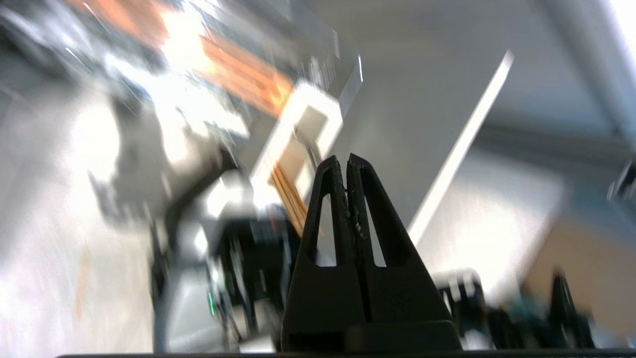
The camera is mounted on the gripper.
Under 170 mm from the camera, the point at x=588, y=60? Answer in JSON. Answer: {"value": false}
